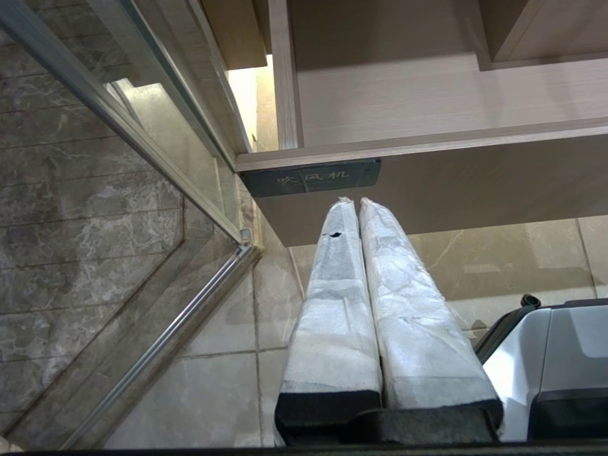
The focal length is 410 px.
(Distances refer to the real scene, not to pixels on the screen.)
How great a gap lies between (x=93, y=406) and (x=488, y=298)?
1.707ft

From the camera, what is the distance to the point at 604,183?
13.11 inches

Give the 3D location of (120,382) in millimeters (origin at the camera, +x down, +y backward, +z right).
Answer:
(190, -508, -227)

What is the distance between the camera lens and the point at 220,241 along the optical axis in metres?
0.559

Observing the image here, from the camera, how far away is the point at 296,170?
0.249m

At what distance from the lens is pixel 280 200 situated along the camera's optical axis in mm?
293

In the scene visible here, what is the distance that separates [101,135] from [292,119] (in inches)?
16.40

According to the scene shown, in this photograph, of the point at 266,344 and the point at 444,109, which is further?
the point at 266,344

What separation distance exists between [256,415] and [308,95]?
0.392 m

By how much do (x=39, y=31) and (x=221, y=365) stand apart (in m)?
0.434

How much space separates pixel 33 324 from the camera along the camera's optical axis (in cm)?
53.3

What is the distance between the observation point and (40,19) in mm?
194

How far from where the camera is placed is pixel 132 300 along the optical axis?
1.782 ft

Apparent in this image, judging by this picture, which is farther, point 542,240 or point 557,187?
point 542,240

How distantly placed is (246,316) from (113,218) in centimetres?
23.0

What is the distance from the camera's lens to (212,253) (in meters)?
0.556

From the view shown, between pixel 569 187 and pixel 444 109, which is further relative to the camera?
pixel 444 109

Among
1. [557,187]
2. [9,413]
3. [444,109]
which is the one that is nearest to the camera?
[557,187]

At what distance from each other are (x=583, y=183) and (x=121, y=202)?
1.801ft

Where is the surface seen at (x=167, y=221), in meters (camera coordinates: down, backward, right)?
(-0.009, -0.579, -0.193)

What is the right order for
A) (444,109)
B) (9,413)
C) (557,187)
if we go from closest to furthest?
1. (557,187)
2. (444,109)
3. (9,413)

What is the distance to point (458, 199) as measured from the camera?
0.336 meters

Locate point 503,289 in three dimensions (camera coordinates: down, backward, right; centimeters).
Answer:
(8.3, -54.2, 26.7)
